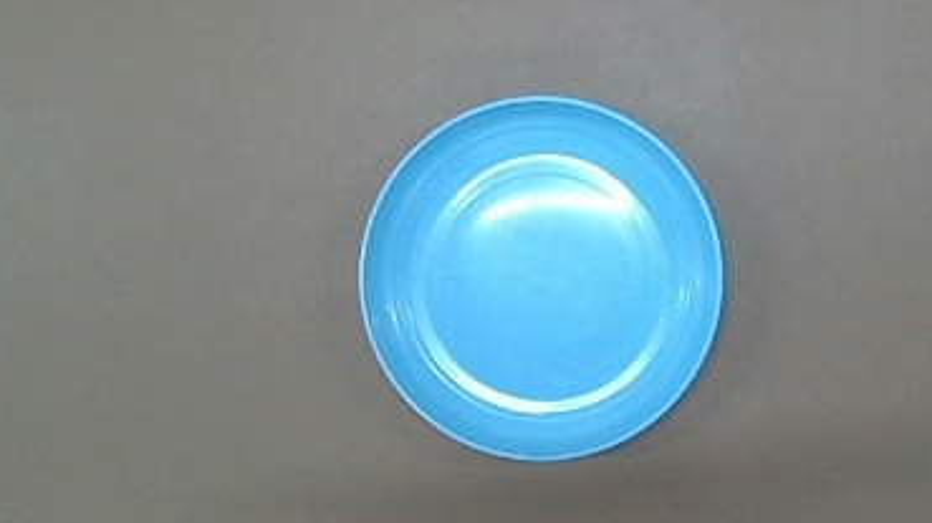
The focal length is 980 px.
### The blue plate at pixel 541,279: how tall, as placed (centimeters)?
1.7

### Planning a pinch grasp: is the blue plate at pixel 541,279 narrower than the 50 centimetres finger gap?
Yes

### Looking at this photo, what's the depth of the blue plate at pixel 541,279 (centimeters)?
54.8

